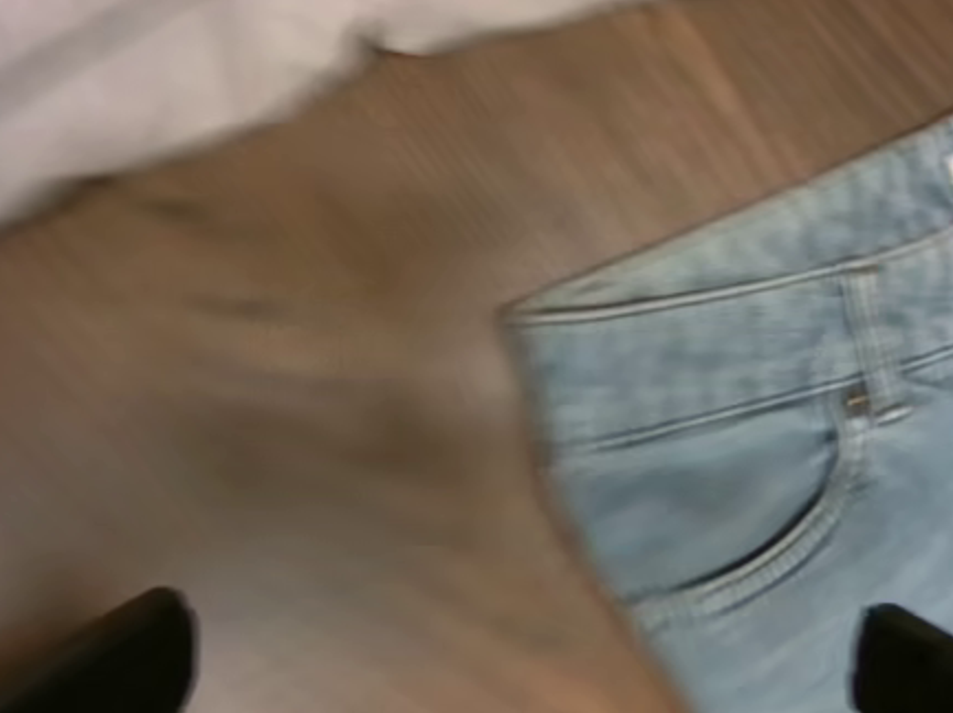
Horizontally speaking, is the waistband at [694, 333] right of the tool tip?
Yes

Give the along-axis distance from the fingertip plane to the waistband. (in centimetres)
14.9

